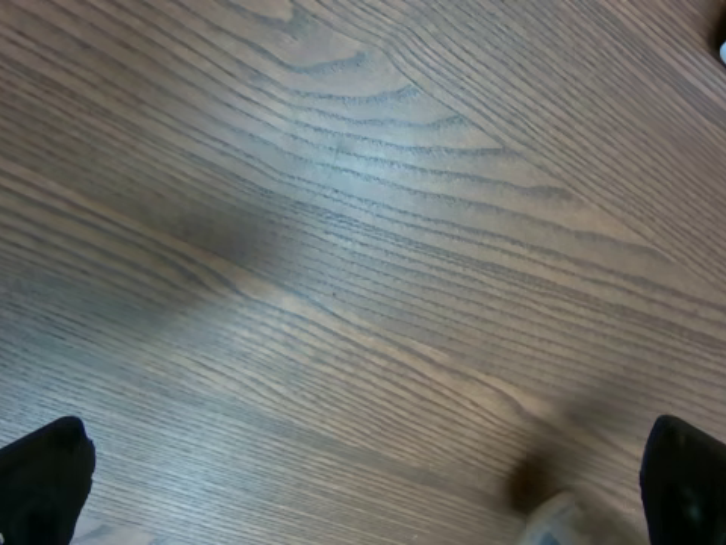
the surface at x=698, y=351 z-depth (inches) = 14.2
the surface at x=602, y=44 z-depth (inches) = 11.0
the surface at x=528, y=264 z-depth (inches) = 11.8
the surface at x=652, y=400 z-depth (inches) = 14.1
the surface at x=670, y=126 z-depth (inches) = 12.0
the surface at x=12, y=465 z-depth (inches) = 2.7
spatial distance the surface at x=220, y=400 to the surface at x=12, y=465 (inches) = 7.8
